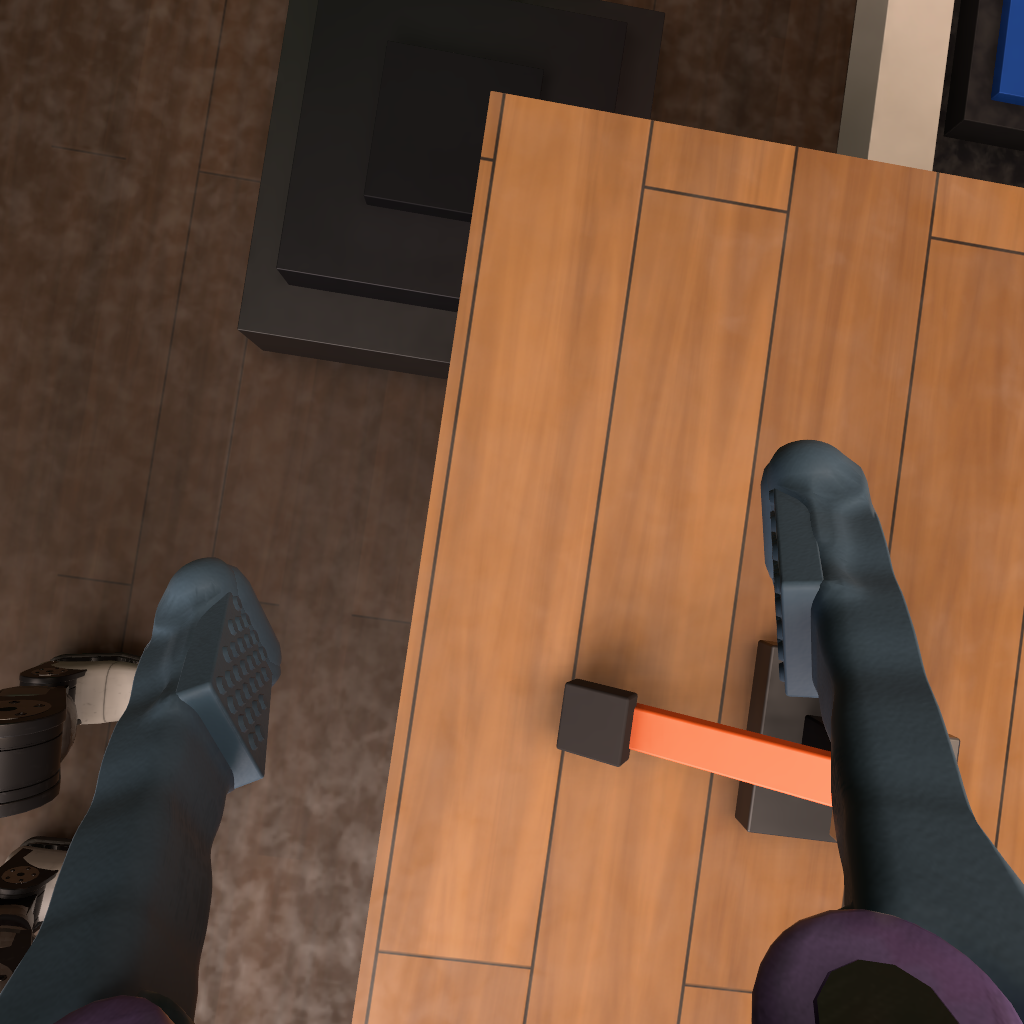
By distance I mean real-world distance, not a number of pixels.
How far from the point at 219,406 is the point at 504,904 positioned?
1012 millimetres

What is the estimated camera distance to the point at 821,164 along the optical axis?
0.496 meters

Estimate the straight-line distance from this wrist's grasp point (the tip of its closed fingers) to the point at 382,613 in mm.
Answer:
1115

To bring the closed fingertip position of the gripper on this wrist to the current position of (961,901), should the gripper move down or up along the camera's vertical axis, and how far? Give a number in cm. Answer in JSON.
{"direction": "down", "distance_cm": 2.2}

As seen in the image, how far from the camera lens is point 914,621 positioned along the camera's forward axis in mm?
493

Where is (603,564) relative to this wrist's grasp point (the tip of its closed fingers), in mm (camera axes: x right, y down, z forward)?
(68, 28, 345)

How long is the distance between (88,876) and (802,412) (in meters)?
0.504

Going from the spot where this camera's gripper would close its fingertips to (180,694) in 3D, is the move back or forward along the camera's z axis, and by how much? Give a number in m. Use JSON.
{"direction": "back", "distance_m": 0.034}

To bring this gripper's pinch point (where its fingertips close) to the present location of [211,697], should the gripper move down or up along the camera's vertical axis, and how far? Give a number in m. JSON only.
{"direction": "down", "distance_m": 0.019}

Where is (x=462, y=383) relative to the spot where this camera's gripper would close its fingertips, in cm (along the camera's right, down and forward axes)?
(-3.4, -10.2, 34.1)

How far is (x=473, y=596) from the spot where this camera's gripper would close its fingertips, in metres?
0.344

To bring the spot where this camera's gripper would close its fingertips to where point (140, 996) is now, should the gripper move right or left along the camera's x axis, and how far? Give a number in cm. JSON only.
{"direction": "left", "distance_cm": 3.6}

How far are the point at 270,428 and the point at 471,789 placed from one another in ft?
2.982

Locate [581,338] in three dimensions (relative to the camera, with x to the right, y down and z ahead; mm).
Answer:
(50, -126, 483)

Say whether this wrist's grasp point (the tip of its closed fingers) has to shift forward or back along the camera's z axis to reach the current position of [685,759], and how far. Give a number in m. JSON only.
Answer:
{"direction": "forward", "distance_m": 0.287}

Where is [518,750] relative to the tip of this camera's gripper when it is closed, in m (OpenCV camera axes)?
(0.006, 0.160, 0.339)

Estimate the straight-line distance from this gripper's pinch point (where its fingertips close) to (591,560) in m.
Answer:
0.350

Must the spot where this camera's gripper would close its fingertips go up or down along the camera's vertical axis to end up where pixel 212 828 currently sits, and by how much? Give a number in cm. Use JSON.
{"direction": "down", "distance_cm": 3.7}

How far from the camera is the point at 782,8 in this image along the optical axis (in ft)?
4.193

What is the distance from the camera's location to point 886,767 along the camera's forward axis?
66mm
